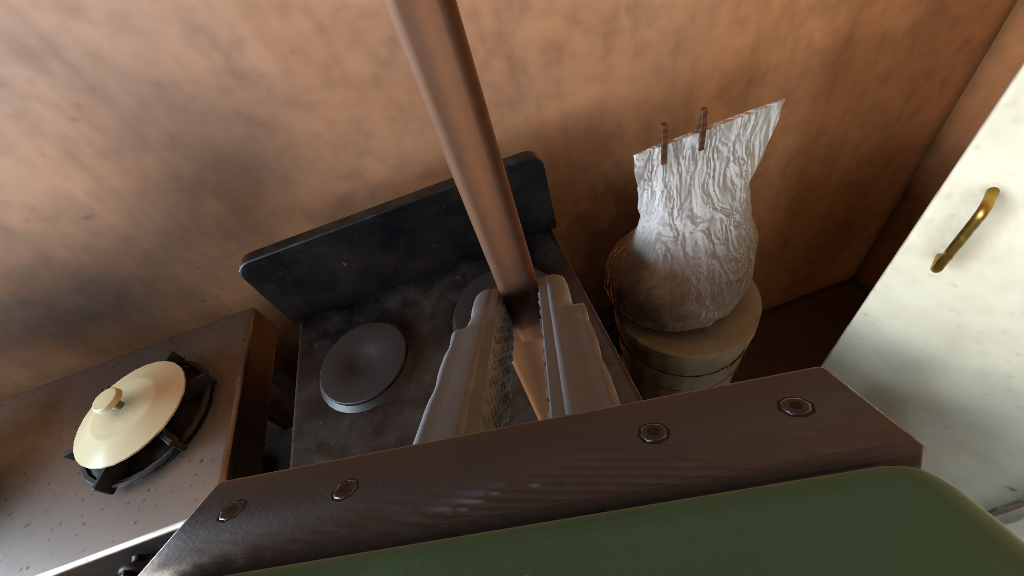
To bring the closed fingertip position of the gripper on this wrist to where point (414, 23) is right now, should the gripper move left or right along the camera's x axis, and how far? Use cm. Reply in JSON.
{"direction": "left", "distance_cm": 2.8}

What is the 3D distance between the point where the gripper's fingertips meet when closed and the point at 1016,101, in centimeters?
52.4

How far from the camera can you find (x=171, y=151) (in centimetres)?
65.6

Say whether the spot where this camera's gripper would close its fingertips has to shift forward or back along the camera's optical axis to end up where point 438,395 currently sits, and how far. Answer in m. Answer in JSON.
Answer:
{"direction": "back", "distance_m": 0.074}

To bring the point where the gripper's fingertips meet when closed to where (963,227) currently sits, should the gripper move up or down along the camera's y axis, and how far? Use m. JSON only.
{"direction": "up", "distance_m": 0.073}

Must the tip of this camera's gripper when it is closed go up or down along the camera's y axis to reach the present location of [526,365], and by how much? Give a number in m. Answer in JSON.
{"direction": "down", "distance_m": 0.031}

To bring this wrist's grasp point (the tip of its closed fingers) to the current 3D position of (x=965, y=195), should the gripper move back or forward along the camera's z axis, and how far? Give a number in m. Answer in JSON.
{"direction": "forward", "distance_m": 0.274}

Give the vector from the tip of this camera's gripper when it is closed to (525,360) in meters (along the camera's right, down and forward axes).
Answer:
(0.001, 0.028, 0.027)

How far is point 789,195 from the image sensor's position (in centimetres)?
113.2

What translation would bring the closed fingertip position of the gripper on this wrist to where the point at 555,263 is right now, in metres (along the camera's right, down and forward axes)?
(0.071, -0.052, 0.566)

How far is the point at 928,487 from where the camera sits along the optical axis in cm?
4.6

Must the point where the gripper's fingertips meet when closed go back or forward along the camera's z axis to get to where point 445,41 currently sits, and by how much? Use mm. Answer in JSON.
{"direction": "back", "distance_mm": 86}

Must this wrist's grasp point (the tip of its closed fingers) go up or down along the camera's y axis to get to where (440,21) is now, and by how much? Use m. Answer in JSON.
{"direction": "up", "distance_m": 0.069}

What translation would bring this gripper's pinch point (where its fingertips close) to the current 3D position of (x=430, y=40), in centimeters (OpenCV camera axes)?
(-2.5, -6.6, -8.6)

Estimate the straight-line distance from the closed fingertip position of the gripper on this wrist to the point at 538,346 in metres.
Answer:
0.03

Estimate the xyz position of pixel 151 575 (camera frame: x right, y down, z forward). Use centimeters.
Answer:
(-5.4, 4.3, 6.3)

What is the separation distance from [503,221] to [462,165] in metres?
0.03

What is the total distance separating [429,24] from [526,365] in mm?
158

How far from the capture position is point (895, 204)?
4.262 feet
